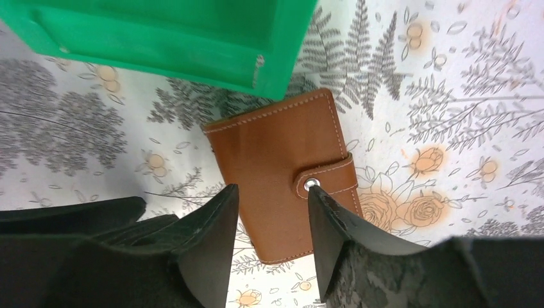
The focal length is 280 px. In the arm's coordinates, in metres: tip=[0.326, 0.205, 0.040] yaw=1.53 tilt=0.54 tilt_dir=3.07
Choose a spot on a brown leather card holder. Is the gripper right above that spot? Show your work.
Brown leather card holder: pixel (278, 145)
Where the gripper would land: (273, 174)
Gap right in the picture: about 0.003 m
Gap up in the picture: about 0.018 m
Picture right, in the arm's axes = (cos(yaw), sin(yaw)) = (cos(1.53), sin(1.53)) = (0.041, 0.999)
Picture up, in the arm's axes = (-sin(yaw), cos(yaw)) = (-0.999, 0.041)
Move = gap right * picture right + gap up * picture up = 0.003 * (0.041, 0.999) + 0.018 * (-0.999, 0.041) = (-0.018, 0.004) m
New position = tip + move = (0.326, 0.205) + (-0.018, 0.004) = (0.308, 0.209) m
Length of the move = sqrt((-0.018)^2 + 0.004^2) = 0.018 m
Lined up (within 0.02 m)? 0.018 < 0.02, so yes
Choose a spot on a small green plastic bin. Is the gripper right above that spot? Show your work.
Small green plastic bin: pixel (221, 43)
Where the gripper would land: (273, 174)
Gap right in the picture: about -0.021 m
Gap up in the picture: about 0.073 m
Picture right, in the arm's axes = (cos(yaw), sin(yaw)) = (cos(1.53), sin(1.53)) = (0.041, 0.999)
Picture up, in the arm's axes = (-sin(yaw), cos(yaw)) = (-0.999, 0.041)
Move = gap right * picture right + gap up * picture up = -0.021 * (0.041, 0.999) + 0.073 * (-0.999, 0.041) = (-0.074, -0.018) m
New position = tip + move = (0.326, 0.205) + (-0.074, -0.018) = (0.252, 0.187) m
Length of the move = sqrt((-0.074)^2 + (-0.018)^2) = 0.076 m
Lined up (within 0.02 m)? 0.076 >= 0.02, so no
